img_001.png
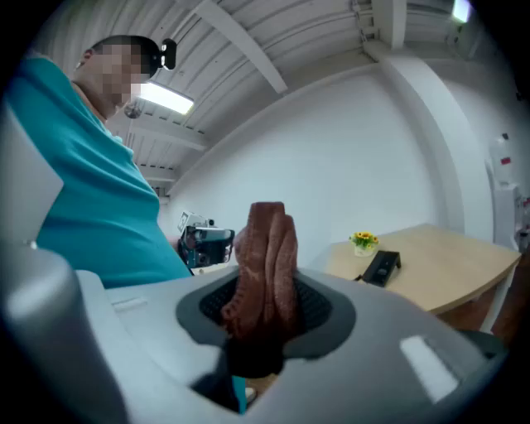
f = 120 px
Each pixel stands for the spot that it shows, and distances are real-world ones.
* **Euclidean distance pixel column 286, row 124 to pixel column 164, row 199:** 3.95 m.
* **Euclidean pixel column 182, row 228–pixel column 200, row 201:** 2.29 m.
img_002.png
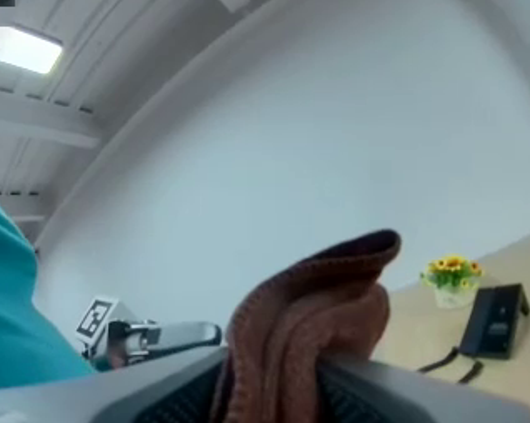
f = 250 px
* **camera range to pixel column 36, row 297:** 3.02 m.
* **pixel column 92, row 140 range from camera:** 1.93 m.
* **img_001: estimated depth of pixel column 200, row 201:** 2.32 m.
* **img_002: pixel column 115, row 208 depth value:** 2.03 m.
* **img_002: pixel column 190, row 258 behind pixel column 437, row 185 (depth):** 0.60 m.
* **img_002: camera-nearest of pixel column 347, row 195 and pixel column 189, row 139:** Pixel column 347, row 195.
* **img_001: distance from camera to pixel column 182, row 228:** 0.31 m.
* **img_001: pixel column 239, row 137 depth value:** 1.77 m.
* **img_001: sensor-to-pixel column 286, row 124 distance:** 1.38 m.
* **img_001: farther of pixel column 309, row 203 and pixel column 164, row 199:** Pixel column 164, row 199.
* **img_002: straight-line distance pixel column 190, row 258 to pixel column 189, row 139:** 0.83 m.
